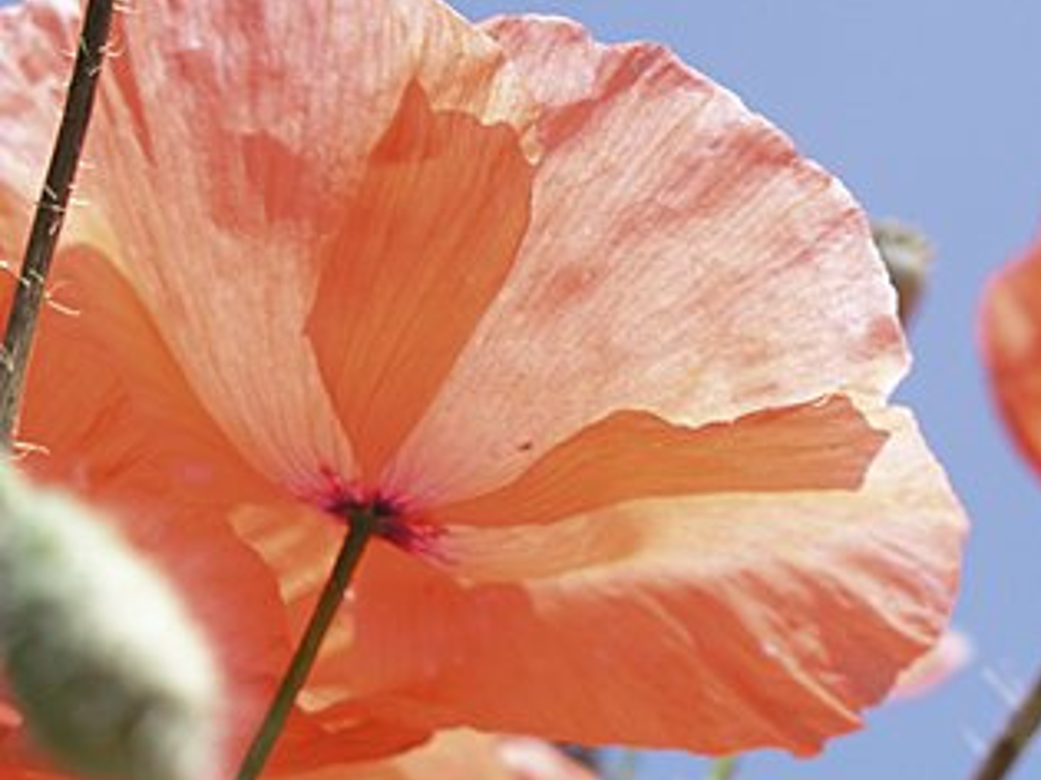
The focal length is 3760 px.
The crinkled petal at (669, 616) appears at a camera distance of 12.9 inches.
